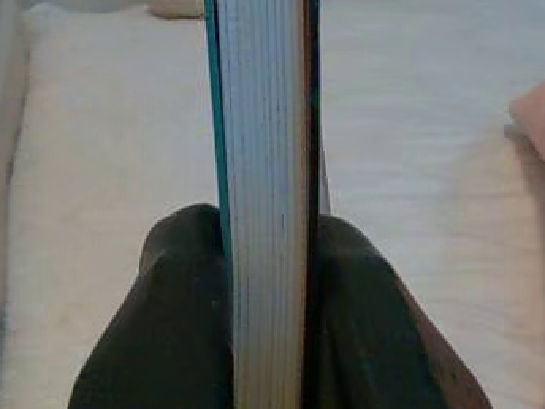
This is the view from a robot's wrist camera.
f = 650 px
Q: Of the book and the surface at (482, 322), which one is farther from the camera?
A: It would be the surface at (482, 322).
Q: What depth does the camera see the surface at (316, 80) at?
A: Somewhere near 7.3 cm.
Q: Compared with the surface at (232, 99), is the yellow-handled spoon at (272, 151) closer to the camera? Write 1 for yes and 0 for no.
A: The camera can't see the yellow-handled spoon from here.
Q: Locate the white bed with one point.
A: (105, 160)
